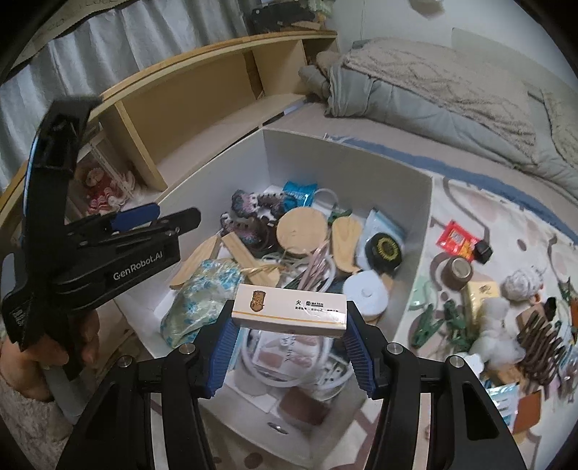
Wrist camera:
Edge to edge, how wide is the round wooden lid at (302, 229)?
64 millimeters.
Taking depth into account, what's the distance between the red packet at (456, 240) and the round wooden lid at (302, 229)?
238 millimeters.
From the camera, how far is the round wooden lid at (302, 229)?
282 millimeters.
